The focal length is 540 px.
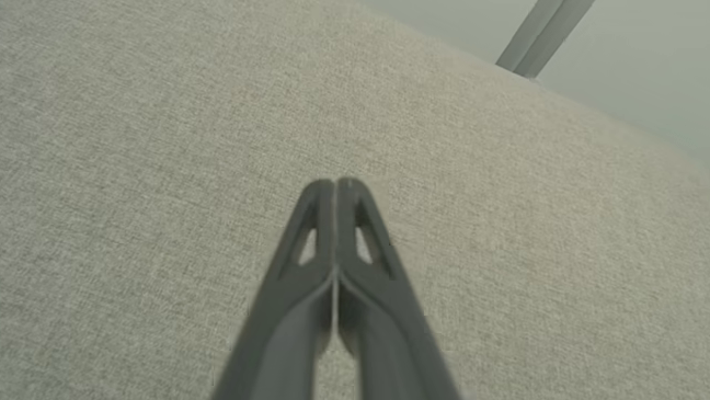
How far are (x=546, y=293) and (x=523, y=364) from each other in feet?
0.151

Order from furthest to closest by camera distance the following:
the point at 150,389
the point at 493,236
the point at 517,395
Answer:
1. the point at 493,236
2. the point at 517,395
3. the point at 150,389

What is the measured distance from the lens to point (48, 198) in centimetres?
18.4

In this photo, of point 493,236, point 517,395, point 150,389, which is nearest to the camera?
point 150,389

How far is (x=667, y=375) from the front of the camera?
0.851 ft

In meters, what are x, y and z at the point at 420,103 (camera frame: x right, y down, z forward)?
(0.040, -0.059, 0.330)

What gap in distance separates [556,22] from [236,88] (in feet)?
1.873

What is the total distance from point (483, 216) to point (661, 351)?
104mm

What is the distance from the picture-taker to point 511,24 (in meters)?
0.724

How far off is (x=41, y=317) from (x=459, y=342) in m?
0.152

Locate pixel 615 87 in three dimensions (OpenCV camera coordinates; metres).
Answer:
(0.356, -0.155, 0.746)

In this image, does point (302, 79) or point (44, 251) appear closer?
point (44, 251)

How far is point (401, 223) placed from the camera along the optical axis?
25.1cm

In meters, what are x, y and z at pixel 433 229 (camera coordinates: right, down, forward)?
(0.037, 0.014, 0.257)

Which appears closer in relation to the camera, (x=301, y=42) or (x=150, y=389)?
(x=150, y=389)

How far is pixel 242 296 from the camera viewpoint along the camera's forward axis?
19.3 centimetres

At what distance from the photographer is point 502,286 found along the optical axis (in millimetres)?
252

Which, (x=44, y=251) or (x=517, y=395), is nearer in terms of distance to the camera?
(x=44, y=251)

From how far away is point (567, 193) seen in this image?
329 mm

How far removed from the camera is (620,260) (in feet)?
0.997

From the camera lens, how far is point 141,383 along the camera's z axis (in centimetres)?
16.2

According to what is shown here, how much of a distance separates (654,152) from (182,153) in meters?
0.378

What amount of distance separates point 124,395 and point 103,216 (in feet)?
0.212
